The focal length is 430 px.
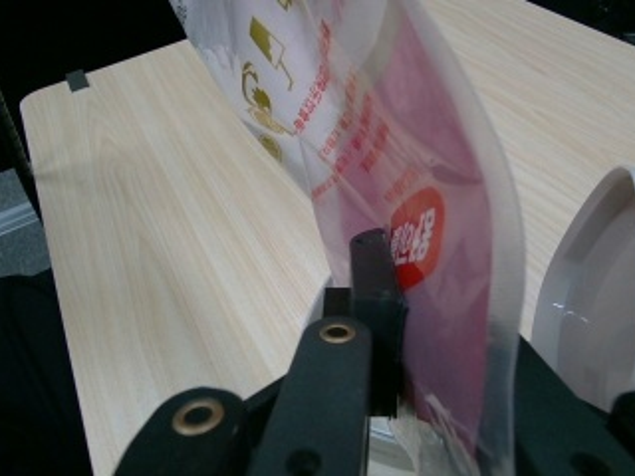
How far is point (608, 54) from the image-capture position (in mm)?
432

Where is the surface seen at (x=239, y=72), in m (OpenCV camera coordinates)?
(-0.031, -0.068, 0.178)

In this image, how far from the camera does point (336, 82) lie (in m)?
0.11

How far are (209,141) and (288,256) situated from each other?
0.552ft

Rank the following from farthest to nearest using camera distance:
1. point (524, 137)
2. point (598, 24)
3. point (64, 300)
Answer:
point (598, 24), point (524, 137), point (64, 300)

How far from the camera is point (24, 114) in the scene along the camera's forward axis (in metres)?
0.50

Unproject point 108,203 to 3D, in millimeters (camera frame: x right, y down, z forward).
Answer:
(-180, -30, 387)

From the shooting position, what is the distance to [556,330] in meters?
0.15

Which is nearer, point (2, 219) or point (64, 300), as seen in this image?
point (64, 300)

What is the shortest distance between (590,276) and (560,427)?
10.1 cm

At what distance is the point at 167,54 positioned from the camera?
1.796ft

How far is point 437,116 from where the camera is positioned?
0.07 metres

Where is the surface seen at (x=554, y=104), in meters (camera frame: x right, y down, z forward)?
(0.225, -0.127, 0.391)

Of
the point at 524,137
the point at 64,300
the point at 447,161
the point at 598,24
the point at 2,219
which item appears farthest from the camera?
the point at 598,24

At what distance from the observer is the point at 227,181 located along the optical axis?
383 millimetres

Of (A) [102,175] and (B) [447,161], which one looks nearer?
(B) [447,161]

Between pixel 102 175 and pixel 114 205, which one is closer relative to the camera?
pixel 114 205

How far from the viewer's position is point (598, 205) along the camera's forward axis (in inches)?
4.85

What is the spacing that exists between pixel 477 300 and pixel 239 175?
1.126 ft

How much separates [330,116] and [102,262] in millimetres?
279

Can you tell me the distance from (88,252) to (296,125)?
0.26 meters

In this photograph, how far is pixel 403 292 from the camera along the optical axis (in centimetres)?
8.5

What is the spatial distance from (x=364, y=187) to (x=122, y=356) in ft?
0.79
